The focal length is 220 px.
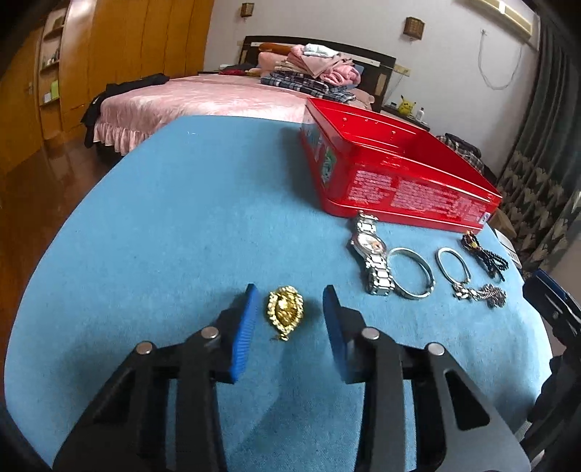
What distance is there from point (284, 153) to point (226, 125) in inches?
5.51

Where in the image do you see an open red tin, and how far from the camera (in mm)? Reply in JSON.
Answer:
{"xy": [392, 170], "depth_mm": 161}

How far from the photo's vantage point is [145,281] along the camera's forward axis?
0.114m

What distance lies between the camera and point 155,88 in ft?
3.160

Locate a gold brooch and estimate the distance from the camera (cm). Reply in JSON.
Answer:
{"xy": [284, 311], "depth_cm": 11.4}

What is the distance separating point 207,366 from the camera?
0.184 feet

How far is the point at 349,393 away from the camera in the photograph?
90 millimetres

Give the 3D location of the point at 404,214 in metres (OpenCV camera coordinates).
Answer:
(0.108, -0.023, 0.194)

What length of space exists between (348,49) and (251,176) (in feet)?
8.123

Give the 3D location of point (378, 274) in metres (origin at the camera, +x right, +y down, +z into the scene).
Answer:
(0.058, 0.024, 0.141)

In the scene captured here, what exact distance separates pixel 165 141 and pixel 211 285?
10.04 inches

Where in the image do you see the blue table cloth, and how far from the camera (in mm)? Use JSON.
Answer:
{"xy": [174, 225], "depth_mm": 151}

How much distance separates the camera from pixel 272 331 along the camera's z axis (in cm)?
11.0

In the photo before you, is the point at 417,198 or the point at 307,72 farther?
the point at 307,72

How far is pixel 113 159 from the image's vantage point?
1.221 metres

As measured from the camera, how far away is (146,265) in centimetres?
12.1

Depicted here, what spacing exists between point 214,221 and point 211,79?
176.0cm

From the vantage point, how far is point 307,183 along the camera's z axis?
8.83 inches

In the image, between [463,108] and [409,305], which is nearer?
[409,305]

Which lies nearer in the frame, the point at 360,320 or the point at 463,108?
the point at 360,320
